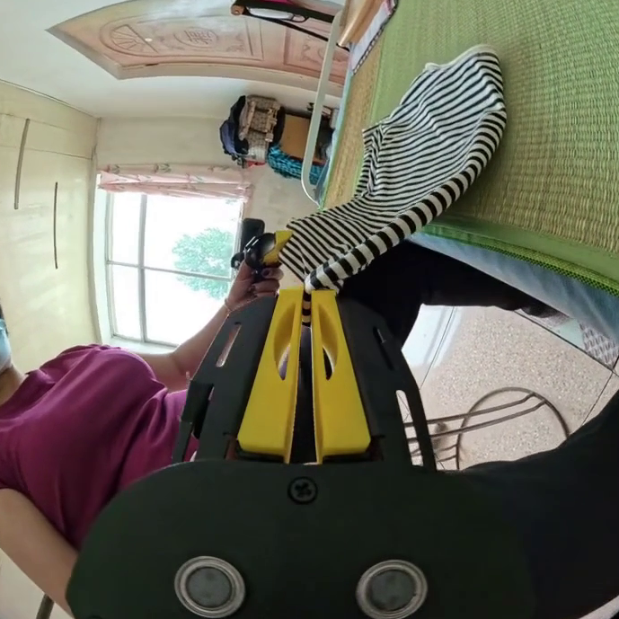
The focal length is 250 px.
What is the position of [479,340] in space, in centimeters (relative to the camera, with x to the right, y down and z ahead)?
(61.4, 11.7, 79.0)

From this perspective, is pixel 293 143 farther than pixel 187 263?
No

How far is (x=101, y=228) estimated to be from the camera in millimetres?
2983

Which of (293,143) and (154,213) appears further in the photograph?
(154,213)

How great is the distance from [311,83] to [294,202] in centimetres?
158.9

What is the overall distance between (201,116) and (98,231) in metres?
2.354

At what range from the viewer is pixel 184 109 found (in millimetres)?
2145

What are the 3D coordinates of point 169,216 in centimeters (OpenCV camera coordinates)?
(-202.1, -132.2, 312.3)

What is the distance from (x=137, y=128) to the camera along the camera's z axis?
2307 millimetres

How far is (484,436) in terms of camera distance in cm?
67.7

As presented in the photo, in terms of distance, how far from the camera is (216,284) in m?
3.653

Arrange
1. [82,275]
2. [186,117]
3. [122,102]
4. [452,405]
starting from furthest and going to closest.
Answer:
[82,275] > [186,117] > [122,102] > [452,405]

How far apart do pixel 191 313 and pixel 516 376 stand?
4.131 m

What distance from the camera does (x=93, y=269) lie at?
10.028 feet

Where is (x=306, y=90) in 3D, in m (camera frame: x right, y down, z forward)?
(-0.013, -1.873, 1.655)

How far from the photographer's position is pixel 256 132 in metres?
1.944

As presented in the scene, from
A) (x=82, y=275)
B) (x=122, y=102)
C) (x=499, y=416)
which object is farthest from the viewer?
(x=82, y=275)

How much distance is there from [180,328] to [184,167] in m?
2.572

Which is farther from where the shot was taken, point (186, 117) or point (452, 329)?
point (186, 117)

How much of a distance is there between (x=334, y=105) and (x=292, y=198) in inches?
54.87

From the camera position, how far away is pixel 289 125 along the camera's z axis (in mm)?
2090

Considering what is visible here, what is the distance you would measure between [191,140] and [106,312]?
3.215m

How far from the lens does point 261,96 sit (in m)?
1.837
